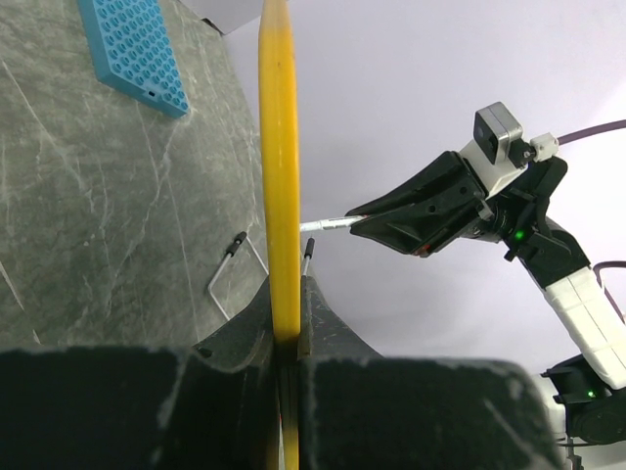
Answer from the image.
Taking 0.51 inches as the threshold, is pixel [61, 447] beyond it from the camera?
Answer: Yes.
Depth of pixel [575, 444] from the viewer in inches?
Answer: 19.8 inches.
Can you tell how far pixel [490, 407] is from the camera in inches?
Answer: 1.2 inches.
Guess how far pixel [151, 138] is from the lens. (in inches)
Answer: 17.1 inches.
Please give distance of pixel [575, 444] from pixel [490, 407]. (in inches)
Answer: 25.0 inches.
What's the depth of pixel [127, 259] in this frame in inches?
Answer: 13.4 inches.
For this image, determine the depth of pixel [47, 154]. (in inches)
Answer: 11.8 inches.
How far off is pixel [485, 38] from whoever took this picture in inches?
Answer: 28.2 inches.
